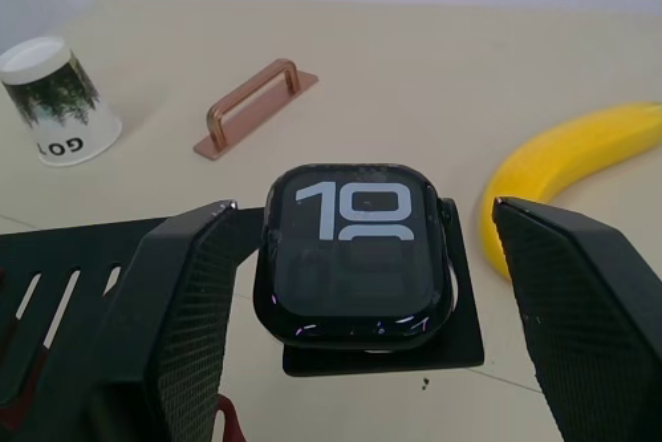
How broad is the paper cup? I'd say 0.064 m.
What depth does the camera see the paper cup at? It's about 0.435 m away.
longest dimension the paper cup That's around 0.113 m.
